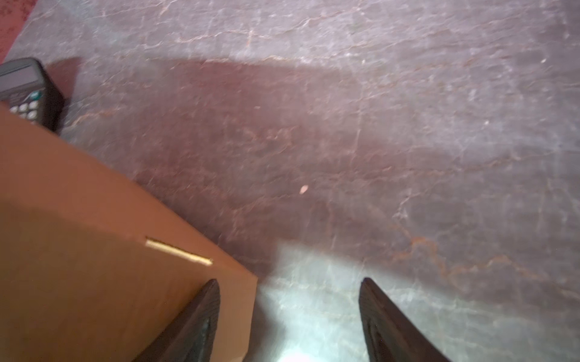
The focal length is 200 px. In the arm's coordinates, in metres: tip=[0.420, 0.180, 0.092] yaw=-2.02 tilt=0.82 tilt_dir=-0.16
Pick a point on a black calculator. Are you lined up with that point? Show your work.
Black calculator: at (45, 98)
Spot straight below the gripper: (311, 271)
Offset right in the picture: about -0.366 m
Offset up in the picture: about 0.207 m
Picture right, in the arm's axes = (cos(yaw), sin(yaw)) = (cos(-2.02), sin(-2.02)) = (-0.434, -0.901)
Picture up, in the arm's axes = (-sin(yaw), cos(yaw)) = (0.901, -0.434)
Move = offset right * picture right + offset up * picture up = -0.366 * (-0.434, -0.901) + 0.207 * (0.901, -0.434) = (0.345, 0.240) m
Goal = tip + move = (0.420, 0.180) + (0.345, 0.240) = (0.765, 0.420) m
Length of the move = sqrt(0.345^2 + 0.240^2) = 0.420 m
Lined up (within 0.02 m)? 0.420 >= 0.02, so no
